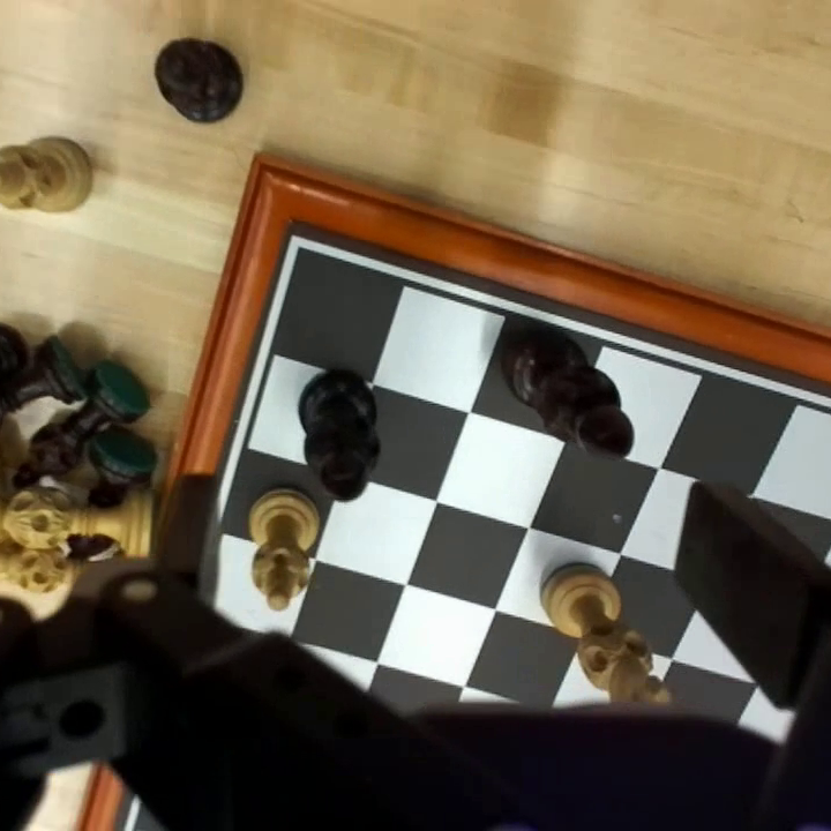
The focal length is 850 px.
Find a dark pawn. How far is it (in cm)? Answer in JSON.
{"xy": [336, 402], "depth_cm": 31.5}
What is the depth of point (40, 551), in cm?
33.6
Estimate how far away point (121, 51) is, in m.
0.312
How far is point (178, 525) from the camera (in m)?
0.134
